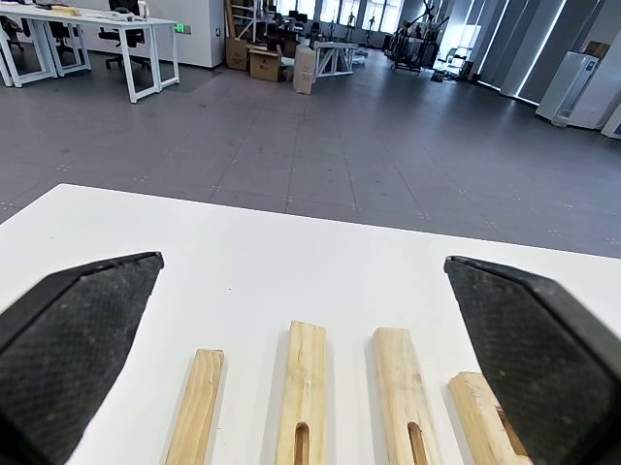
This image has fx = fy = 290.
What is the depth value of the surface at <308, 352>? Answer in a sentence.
The surface at <308, 352> appears at a camera distance of 26.4 centimetres.

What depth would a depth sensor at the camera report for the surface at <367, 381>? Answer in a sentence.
Measured from the camera, the surface at <367, 381> is 27.2 centimetres away.

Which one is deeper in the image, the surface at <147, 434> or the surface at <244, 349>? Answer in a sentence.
Comparing the surface at <147, 434> and the surface at <244, 349>, the more distant object is the surface at <244, 349>.

